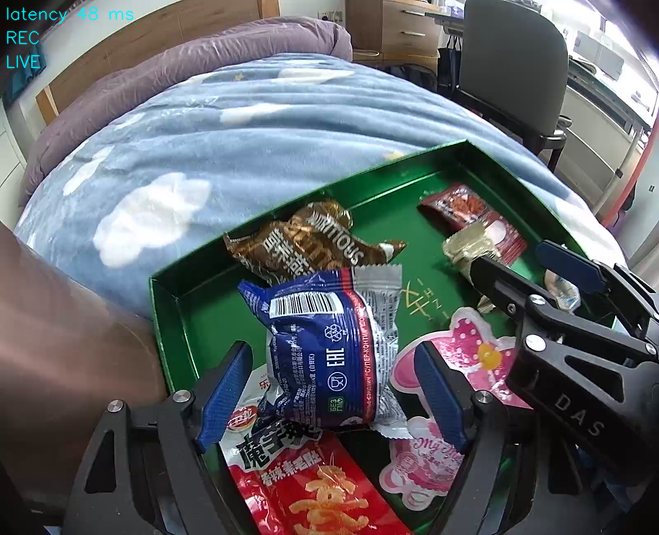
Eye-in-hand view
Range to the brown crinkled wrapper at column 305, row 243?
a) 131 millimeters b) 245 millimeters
a)
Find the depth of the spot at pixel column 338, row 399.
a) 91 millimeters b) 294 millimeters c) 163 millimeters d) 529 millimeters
a)
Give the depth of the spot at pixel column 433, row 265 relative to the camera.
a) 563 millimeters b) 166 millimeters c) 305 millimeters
b)
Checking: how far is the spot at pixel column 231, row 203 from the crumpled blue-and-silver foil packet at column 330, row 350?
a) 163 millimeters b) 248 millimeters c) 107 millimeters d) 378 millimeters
a)
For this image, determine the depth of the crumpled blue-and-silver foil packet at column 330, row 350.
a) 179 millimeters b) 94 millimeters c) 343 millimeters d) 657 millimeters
b)
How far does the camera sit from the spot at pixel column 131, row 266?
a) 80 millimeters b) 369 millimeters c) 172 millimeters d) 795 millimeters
c)
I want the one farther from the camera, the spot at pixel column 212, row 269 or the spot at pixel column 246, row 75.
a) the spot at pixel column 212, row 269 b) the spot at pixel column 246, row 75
b)
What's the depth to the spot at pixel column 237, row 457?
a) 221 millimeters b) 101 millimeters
b)
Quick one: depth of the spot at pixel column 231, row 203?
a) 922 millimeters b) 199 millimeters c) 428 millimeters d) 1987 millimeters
b)
